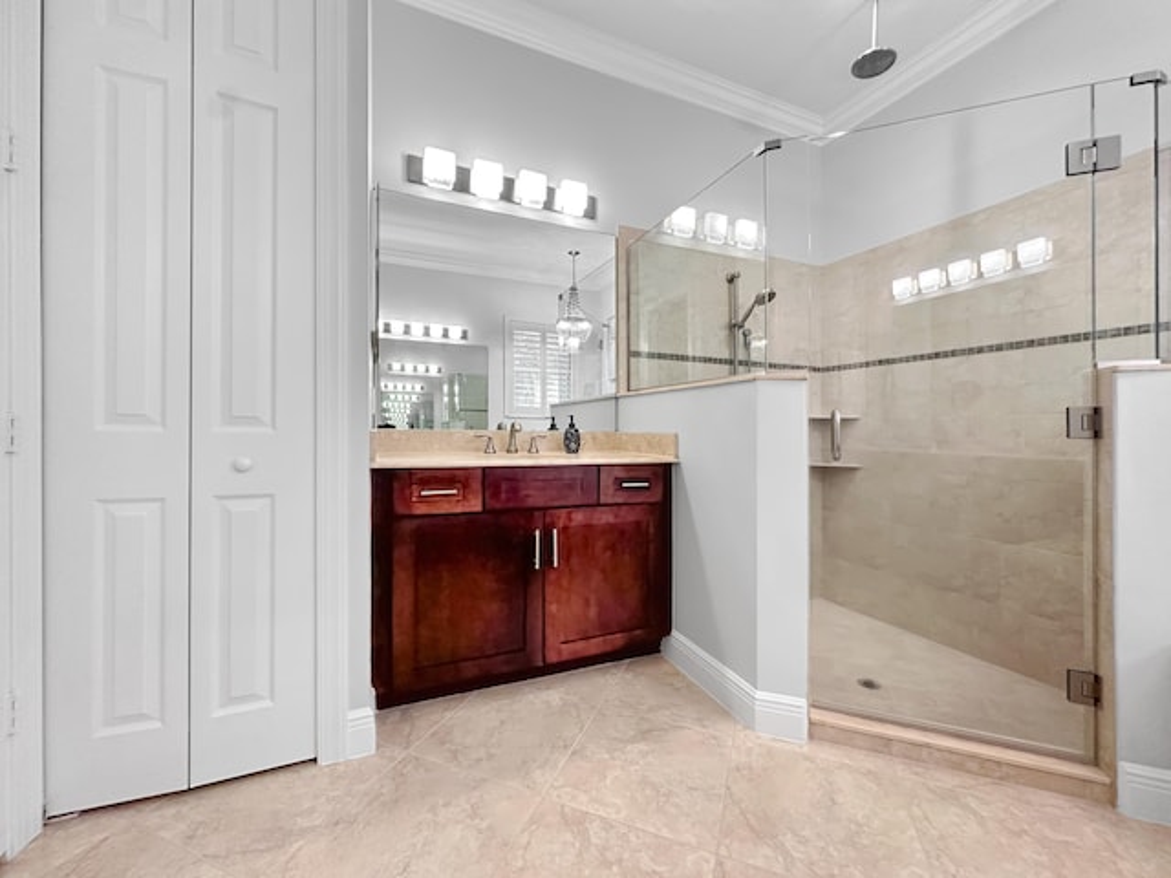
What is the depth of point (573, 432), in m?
2.490
